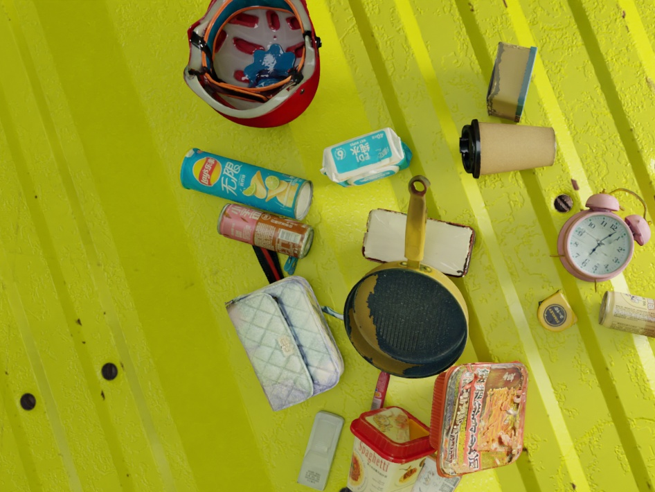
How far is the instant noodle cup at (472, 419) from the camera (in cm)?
97.0
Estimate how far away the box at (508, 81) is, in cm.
94.4
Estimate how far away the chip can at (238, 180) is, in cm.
105.1
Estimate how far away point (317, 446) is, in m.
1.04
